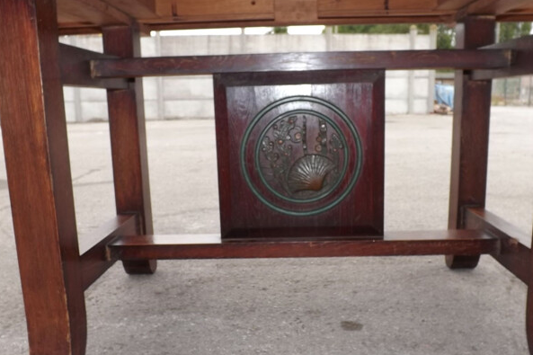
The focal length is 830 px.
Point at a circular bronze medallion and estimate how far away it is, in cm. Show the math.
Position in the image: (301, 155)
Edge pixels: (241, 161), (361, 150)
Span in pixels = √((361 - 241)² + (161 - 150)²) = 121 px
Real span ≈ 26.6 cm
Depth = focal length × real span / span in pixels = 830 × 26.6 / 121 = 182.5 cm
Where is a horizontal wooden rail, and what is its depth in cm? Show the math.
Position in the image: (299, 63)
Edge pixels: (91, 66), (508, 56)
Span in pixels = √((508 - 91)² + (66 - 56)²) = 417 px
Real span ≈ 85.2 cm
Depth = focal length × real span / span in pixels = 830 × 85.2 / 417 = 169.6 cm
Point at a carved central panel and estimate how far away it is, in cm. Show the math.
Position in the image: (300, 154)
Edge pixels: (217, 141), (381, 164)
Span in pixels = √((381 - 217)² + (164 - 141)²) = 166 px
Real span ≈ 36.4 cm
Depth = focal length × real span / span in pixels = 830 × 36.4 / 166 = 182.0 cm
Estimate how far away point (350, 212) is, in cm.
183.8
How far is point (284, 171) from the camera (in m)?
1.828
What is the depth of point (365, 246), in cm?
174.8
